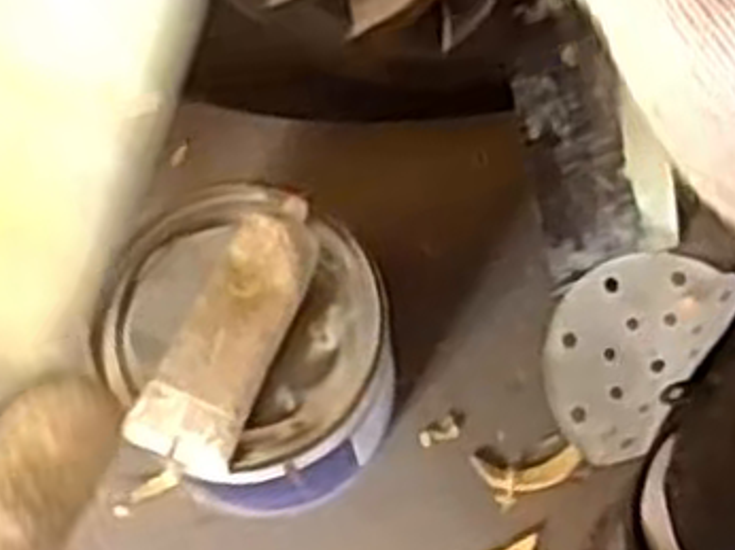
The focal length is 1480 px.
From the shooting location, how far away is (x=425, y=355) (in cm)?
92.1

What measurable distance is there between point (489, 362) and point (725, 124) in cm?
67.9

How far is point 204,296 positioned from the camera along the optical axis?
0.76 meters

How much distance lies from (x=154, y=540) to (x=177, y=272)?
0.20 metres

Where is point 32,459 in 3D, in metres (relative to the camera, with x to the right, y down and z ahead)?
(-0.065, 0.036, 0.298)

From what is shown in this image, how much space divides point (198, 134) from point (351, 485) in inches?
9.99

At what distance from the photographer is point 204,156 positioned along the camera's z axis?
968mm

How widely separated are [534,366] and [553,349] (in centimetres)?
1.6

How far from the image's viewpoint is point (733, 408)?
687 millimetres

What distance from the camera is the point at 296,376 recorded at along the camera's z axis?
780mm

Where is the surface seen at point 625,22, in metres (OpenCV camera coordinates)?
(0.042, -0.041, 0.236)

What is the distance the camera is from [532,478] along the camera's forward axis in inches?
35.01

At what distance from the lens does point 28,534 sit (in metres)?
0.30

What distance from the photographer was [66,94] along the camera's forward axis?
0.28 m

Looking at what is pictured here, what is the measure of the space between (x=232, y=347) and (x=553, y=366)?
0.24 metres

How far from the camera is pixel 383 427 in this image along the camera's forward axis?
899 mm

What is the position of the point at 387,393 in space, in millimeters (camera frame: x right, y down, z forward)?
(12, 71, 890)
